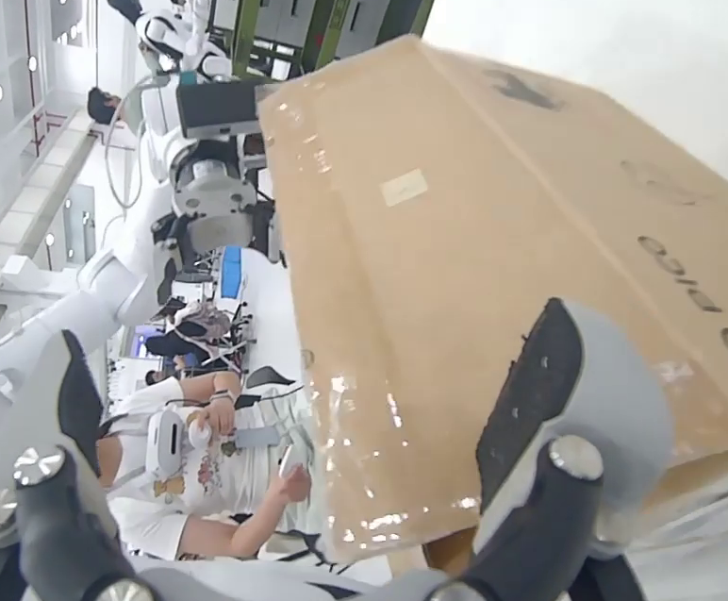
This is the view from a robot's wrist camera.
Prompt: Guess how far the surface at (714, 28) is from the lens. (Unit: centimeters) Round it. Tell me briefly.
Response: About 28cm.

Prompt: depth of the surface at (173, 251)
(Unit: centimeters) Round it. Tell me briefly.
Response: Depth: 35cm.

Prompt: Looking at this photo, is the surface at (500, 529) or the surface at (403, 8) farther from where the picture was taken? Answer in a sentence.
Response: The surface at (403, 8) is the farther one.

